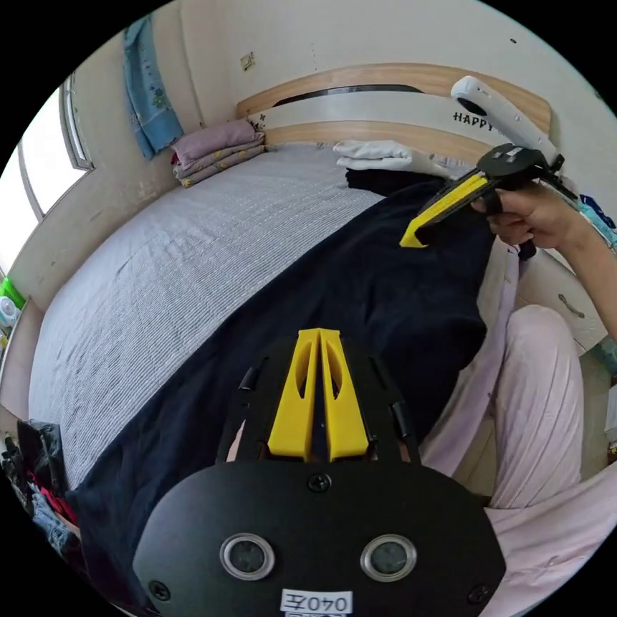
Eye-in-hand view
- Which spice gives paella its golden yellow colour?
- Saffron
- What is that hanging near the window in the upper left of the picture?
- It is a piece of blue cloth with a printed design.
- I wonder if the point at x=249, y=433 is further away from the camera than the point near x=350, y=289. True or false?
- false
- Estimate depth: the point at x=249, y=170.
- about 1.084 m
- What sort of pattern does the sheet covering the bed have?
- Thin stripes
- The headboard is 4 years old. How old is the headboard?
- The headboard is 4 years old.
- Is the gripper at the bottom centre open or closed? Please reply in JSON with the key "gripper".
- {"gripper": "closed"}
